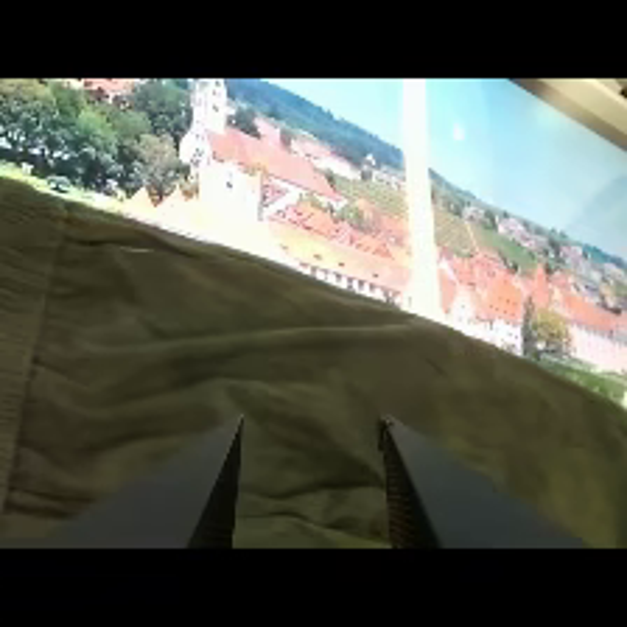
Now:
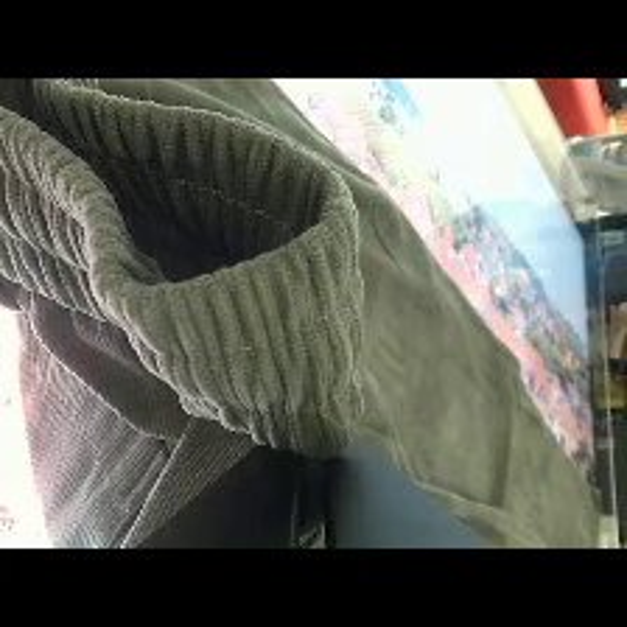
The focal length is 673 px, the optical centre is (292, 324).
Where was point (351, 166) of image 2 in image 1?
[412, 319]
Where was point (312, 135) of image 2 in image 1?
[370, 312]
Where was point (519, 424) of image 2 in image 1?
out of view
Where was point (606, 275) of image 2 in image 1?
out of view
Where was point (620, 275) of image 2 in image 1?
out of view
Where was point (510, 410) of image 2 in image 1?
out of view
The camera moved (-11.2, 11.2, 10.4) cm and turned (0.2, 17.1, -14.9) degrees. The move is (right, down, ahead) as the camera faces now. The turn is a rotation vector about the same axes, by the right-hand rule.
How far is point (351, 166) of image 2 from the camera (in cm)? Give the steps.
In image 1: (412, 319)
Lens distortion: small
Corrected for the turn = (412, 319) rotated by (-0.2, -17.1, 14.9) degrees = (209, 326)
Parallax in y = 326 - 166 = 160 px
Pixels from centre = 326 - 324 = 2 px
Depth = (focal length * move down - pixels from centre * move ahead) / parallax = (673 * 11.2 - 2 * 10.4) / 160 = (7537.6 - 20.8) / 160 = 7516.8 / 160 = 47.0 cm
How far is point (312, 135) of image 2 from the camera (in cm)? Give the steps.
In image 1: (370, 312)
Lens distortion: small
Corrected for the turn = (370, 312) rotated by (-0.2, -17.1, 14.9) degrees = (170, 309)
Parallax in y = 309 - 135 = 174 px
Pixels from centre = 309 - 324 = -15 px
Depth = (focal length * move down - pixels from centre * move ahead) / parallax = (673 * 11.2 - (-15) * 10.4) / 174 = (7537.6 - (-156)) / 174 = 7693.6 / 174 = 44.2 cm
